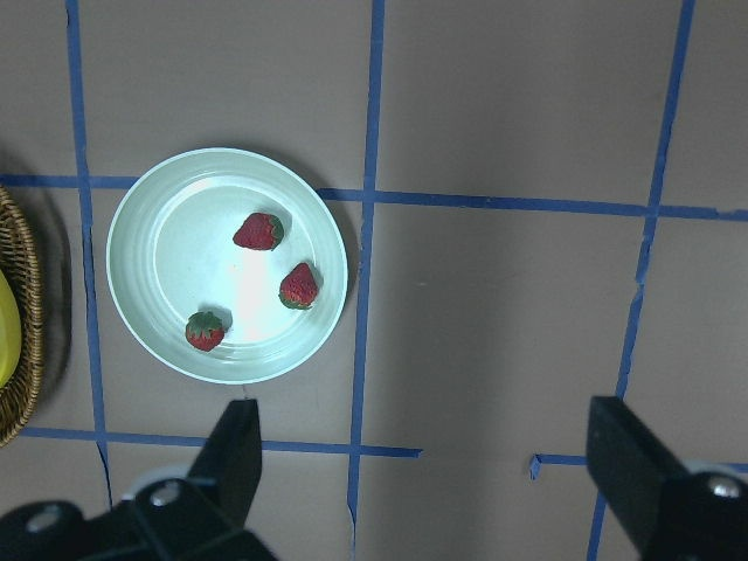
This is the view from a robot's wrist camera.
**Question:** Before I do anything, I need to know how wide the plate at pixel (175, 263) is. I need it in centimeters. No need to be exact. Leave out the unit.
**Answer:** 20

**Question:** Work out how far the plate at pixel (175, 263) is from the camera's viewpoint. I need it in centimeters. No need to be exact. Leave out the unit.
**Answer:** 46

